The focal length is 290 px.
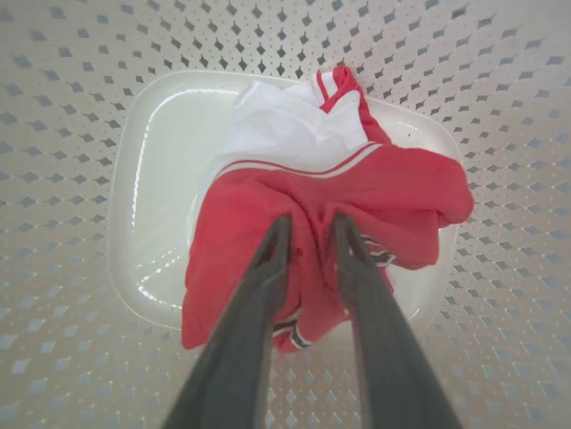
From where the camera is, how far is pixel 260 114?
21.1cm

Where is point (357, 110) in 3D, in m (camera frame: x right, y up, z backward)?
(0.049, 0.072, -0.198)

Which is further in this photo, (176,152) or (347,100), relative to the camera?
(176,152)

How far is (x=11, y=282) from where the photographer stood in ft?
0.528

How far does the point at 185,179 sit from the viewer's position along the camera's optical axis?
249 millimetres

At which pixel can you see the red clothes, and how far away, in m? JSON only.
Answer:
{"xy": [405, 184], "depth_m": 0.134}

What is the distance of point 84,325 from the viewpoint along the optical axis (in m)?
0.192

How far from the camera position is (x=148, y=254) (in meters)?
0.254

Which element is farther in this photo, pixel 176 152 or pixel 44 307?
pixel 176 152

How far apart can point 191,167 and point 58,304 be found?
124 millimetres

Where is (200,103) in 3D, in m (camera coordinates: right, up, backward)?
(-0.067, 0.087, -0.237)

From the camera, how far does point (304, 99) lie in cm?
20.7

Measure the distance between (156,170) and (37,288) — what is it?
0.364ft

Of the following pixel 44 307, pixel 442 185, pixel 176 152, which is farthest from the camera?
pixel 176 152

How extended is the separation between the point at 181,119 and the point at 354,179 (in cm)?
16.0

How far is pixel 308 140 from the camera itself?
20.9 cm

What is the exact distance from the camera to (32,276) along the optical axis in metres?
0.171

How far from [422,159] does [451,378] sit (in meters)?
0.144
